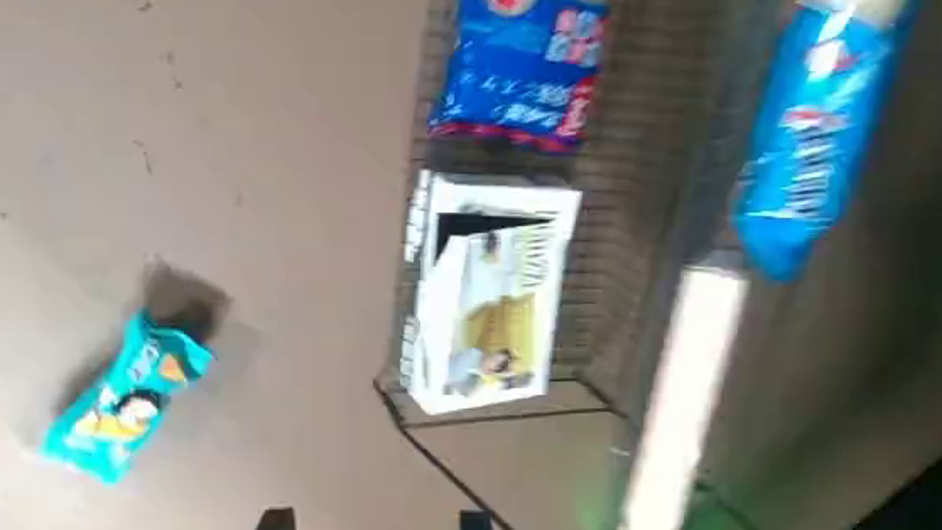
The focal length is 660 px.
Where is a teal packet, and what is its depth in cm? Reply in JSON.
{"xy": [112, 421], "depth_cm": 40.4}
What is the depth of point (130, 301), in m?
0.416
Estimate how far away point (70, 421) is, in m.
0.400
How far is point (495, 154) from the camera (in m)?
0.433
